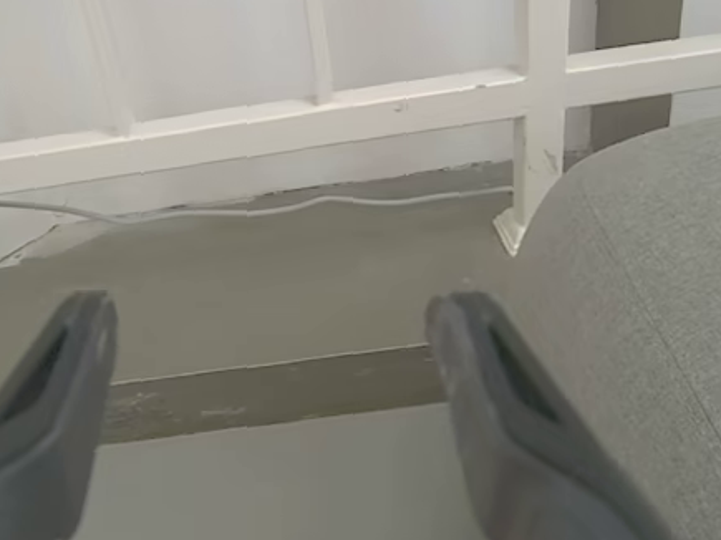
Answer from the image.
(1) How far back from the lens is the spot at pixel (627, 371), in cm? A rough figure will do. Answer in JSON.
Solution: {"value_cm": 38}
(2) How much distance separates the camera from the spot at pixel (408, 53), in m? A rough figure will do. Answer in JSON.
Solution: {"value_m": 1.02}
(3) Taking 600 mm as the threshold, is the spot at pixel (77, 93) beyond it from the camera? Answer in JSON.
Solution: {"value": true}
